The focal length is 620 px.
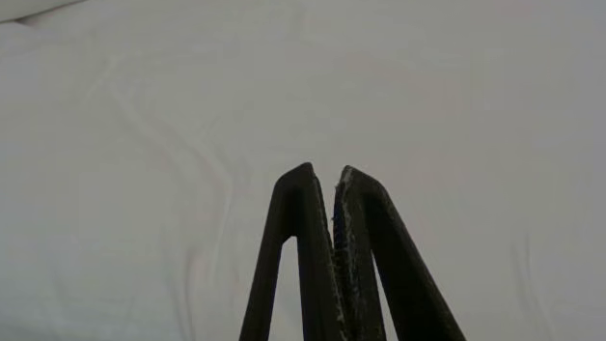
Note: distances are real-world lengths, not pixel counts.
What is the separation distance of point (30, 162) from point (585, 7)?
49.7cm

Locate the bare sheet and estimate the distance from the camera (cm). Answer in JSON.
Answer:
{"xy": [53, 202], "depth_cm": 39.2}

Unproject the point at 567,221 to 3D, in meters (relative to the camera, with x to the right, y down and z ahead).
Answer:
(0.159, 0.032, 0.381)

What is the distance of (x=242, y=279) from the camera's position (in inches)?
14.48

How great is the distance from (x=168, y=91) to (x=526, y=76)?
0.280 metres

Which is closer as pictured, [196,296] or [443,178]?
[196,296]

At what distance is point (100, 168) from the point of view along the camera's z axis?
415 millimetres

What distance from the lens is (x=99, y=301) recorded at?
0.347 m

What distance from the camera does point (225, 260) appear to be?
1.181 feet

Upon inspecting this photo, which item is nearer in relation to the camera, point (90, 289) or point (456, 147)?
point (90, 289)

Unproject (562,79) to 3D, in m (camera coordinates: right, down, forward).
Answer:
(0.201, -0.070, 0.499)

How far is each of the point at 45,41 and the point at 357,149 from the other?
29.9 centimetres

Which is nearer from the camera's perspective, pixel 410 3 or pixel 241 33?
pixel 241 33

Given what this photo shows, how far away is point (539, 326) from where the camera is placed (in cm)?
33.0

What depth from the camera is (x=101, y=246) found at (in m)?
0.368

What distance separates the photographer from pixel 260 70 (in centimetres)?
51.3

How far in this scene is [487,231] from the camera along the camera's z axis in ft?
1.235

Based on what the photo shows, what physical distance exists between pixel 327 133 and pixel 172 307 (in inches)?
6.76
